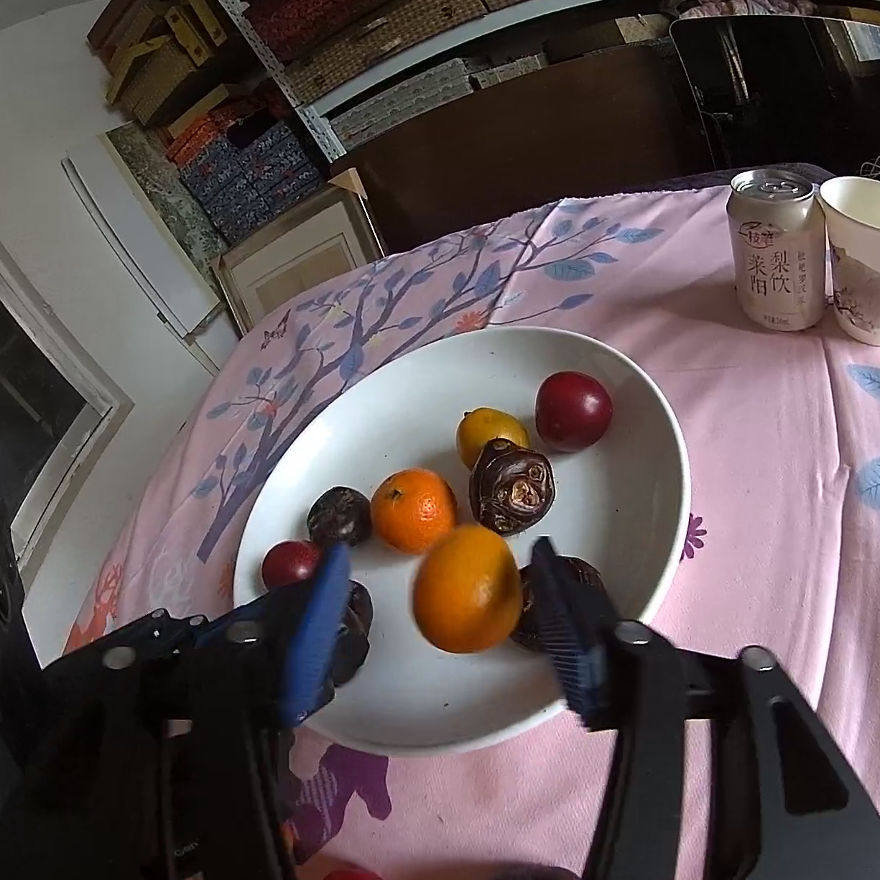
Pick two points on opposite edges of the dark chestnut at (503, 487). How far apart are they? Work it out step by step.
Real span ≈ 3.9 cm
Edges: (472, 474), (549, 506)
Span in pixels = √((549 − 472)² + (506 − 474)²) = 83 px
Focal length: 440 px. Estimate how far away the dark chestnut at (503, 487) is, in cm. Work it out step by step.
Depth = focal length × real span ÷ span in pixels = 440 × 3.9 ÷ 83 = 20.7 cm
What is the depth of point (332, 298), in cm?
55.2
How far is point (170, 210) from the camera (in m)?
1.190
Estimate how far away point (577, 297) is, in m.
0.323
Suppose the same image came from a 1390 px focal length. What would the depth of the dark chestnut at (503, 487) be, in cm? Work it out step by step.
Depth = focal length × real span ÷ span in pixels = 1390 × 3.9 ÷ 83 = 65.3 cm
